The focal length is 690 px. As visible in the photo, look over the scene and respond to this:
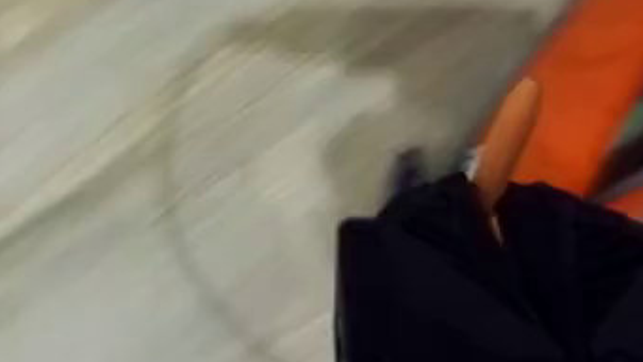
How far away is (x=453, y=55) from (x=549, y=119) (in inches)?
3.55

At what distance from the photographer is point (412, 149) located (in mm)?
396

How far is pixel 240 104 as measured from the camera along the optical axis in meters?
0.405

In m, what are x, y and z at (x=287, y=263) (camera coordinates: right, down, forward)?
(-0.020, 0.049, 0.412)

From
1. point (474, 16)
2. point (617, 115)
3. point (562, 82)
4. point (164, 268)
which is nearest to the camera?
point (617, 115)

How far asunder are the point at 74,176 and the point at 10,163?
4.1 centimetres

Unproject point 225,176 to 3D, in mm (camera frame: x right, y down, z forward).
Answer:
(-57, -3, 410)

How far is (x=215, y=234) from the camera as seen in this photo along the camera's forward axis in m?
0.414

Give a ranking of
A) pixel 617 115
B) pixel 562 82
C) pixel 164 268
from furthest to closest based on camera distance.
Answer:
pixel 164 268 → pixel 562 82 → pixel 617 115

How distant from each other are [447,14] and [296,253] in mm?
166

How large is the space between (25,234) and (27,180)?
0.033 metres

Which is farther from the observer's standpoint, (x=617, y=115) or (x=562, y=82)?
(x=562, y=82)

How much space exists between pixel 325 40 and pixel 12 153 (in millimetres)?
203

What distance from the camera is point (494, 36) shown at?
0.391m

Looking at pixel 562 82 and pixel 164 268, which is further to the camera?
pixel 164 268

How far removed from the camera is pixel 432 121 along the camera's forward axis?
0.398 m

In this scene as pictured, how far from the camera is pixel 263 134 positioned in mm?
406

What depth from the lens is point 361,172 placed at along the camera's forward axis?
40.4 centimetres

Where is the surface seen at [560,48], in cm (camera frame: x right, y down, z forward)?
(11.8, -6.6, 33.6)

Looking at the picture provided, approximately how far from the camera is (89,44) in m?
0.409

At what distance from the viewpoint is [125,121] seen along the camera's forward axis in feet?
1.350

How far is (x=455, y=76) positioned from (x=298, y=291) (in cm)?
15.7
